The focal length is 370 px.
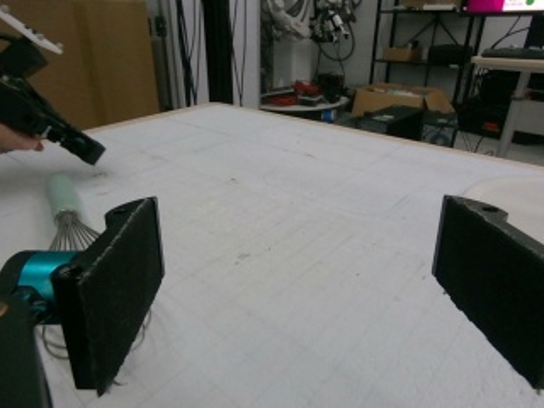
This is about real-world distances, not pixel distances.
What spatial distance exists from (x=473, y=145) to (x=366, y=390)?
2.71 metres

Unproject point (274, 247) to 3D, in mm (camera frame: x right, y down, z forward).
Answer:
(2, 34, 290)

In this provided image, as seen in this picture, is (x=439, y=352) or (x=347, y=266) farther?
(x=347, y=266)

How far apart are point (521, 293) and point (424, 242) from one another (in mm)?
233

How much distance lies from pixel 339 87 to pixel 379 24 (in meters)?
0.61

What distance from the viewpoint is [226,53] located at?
1480mm

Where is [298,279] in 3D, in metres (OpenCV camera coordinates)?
(0.018, 0.052, 0.255)

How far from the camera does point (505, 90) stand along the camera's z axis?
2.46 meters

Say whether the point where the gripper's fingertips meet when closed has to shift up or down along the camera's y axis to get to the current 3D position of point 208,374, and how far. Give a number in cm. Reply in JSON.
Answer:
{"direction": "down", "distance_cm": 7.9}

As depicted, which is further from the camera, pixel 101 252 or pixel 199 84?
pixel 199 84

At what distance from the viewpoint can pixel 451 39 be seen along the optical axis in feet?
9.58

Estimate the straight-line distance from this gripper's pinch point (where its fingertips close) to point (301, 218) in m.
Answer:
0.22

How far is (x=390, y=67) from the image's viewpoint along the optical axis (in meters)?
3.26

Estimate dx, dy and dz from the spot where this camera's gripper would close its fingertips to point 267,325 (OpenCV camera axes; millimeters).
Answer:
(-8, 63, 105)

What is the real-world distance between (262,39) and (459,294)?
3.16 m

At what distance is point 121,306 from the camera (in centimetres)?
7.4

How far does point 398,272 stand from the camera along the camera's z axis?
0.26 metres

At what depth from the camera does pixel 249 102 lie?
8.839 ft

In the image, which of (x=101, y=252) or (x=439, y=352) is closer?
(x=101, y=252)

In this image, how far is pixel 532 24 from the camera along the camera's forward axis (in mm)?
1544

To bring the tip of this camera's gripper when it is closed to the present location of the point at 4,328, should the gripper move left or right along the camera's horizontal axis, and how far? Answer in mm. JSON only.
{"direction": "left", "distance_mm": 43}

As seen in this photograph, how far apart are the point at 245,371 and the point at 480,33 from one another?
10.645 feet

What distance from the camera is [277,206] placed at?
1.149 feet

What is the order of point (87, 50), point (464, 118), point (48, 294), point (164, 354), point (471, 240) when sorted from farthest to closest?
point (464, 118) > point (87, 50) > point (164, 354) > point (471, 240) > point (48, 294)

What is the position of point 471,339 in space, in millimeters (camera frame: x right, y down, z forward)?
(112, 76, 210)

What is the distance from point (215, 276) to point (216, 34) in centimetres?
141.1

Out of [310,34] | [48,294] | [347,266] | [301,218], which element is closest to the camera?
[48,294]
